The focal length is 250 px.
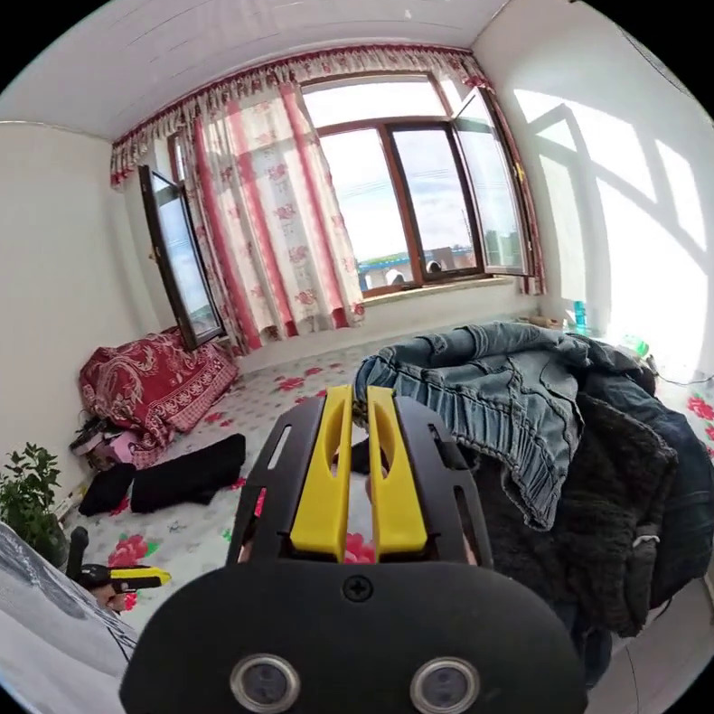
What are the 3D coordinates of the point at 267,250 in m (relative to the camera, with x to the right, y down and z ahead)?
(-0.787, -0.971, 2.126)

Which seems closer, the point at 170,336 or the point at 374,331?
the point at 170,336

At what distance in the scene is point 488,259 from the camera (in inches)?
99.61

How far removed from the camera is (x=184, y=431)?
1528mm

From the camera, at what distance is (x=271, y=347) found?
239.0 centimetres

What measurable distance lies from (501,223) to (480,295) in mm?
799

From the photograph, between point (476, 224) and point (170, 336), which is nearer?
point (170, 336)

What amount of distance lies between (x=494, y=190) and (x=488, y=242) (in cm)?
57.8

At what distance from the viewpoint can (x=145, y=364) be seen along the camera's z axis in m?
1.448

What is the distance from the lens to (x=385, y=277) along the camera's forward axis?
2.601 metres

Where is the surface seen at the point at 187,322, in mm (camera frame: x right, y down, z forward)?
(-1405, -330, 1847)

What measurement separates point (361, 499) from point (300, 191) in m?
2.372

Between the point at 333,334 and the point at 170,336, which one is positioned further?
the point at 333,334

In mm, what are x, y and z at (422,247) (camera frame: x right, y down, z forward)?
(686, -1168, 2536)

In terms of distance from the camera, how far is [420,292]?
2.367 metres

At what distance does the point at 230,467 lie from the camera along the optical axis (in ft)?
3.265

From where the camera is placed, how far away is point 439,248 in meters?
2.568

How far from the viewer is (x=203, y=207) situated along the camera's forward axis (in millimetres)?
1927

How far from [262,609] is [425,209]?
297.1cm

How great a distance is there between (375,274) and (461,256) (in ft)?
3.269

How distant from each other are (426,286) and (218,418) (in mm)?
2266
